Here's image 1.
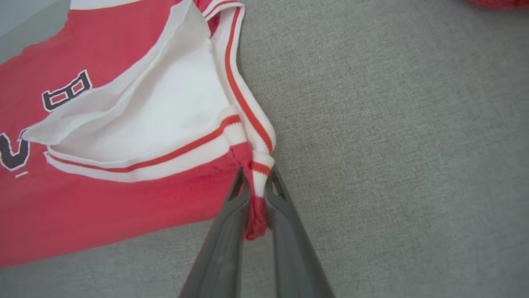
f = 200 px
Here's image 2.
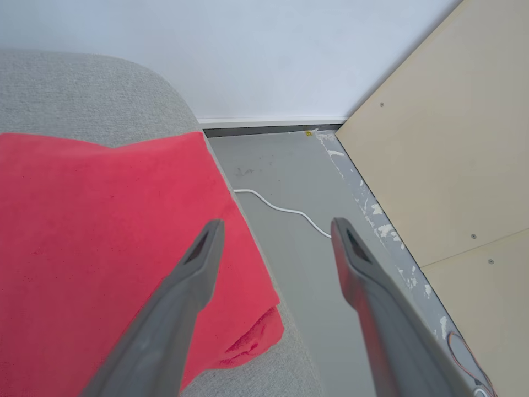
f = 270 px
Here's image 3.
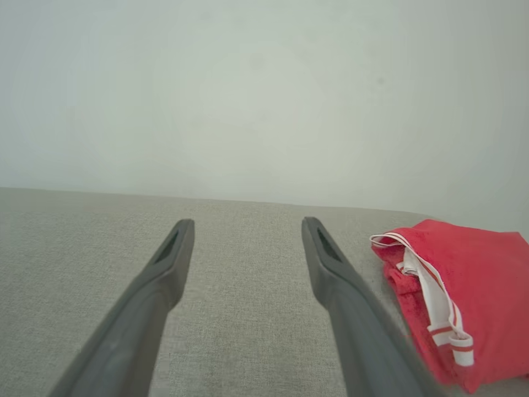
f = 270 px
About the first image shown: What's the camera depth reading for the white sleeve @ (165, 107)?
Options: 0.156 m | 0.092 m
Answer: 0.156 m
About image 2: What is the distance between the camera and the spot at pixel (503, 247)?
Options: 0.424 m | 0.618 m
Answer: 0.618 m
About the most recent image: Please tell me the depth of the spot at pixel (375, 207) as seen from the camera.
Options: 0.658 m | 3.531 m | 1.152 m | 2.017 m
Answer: 0.658 m
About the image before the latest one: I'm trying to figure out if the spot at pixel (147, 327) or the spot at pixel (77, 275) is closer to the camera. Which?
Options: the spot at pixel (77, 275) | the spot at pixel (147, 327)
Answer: the spot at pixel (147, 327)
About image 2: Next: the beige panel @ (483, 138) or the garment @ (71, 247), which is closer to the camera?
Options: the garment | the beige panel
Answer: the garment
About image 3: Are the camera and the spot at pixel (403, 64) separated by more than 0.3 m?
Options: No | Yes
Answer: Yes
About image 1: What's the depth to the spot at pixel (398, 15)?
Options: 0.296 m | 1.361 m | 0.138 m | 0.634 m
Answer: 0.138 m
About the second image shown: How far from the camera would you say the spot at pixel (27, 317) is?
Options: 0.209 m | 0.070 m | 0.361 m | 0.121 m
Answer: 0.121 m
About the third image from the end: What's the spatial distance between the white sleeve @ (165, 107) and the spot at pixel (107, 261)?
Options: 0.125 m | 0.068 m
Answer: 0.125 m
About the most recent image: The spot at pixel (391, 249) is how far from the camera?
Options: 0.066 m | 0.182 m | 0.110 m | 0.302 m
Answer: 0.302 m
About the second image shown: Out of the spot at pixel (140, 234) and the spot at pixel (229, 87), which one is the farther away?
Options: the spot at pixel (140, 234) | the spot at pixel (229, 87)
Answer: the spot at pixel (229, 87)
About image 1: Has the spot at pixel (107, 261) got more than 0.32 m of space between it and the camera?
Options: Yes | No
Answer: No
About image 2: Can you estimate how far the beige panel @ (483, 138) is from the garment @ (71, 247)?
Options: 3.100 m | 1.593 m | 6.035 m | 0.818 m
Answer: 0.818 m
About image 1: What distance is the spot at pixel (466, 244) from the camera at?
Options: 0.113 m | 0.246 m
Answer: 0.113 m
